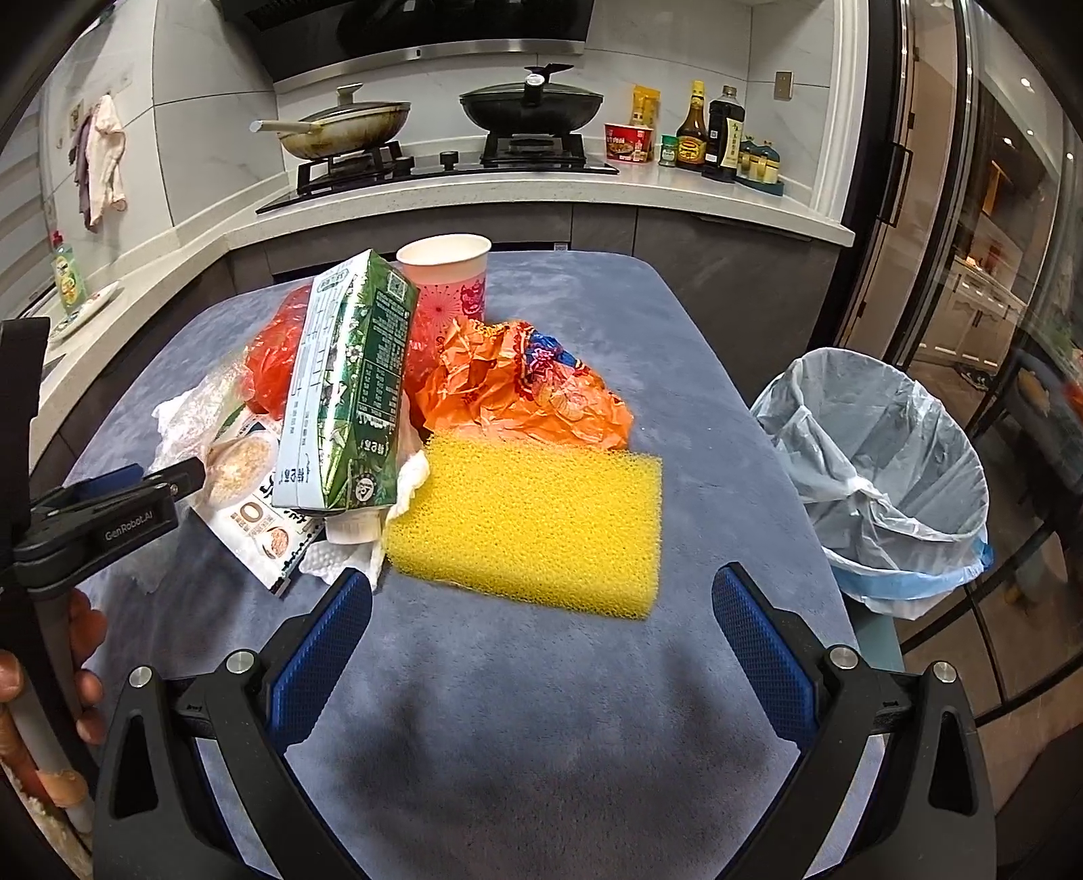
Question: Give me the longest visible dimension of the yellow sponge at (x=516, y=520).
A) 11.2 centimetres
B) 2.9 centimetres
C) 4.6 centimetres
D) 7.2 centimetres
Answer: A

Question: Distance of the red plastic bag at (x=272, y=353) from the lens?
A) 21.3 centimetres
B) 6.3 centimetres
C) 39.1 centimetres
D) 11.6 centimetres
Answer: A

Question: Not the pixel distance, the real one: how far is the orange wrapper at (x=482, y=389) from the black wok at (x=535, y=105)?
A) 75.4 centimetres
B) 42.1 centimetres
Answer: A

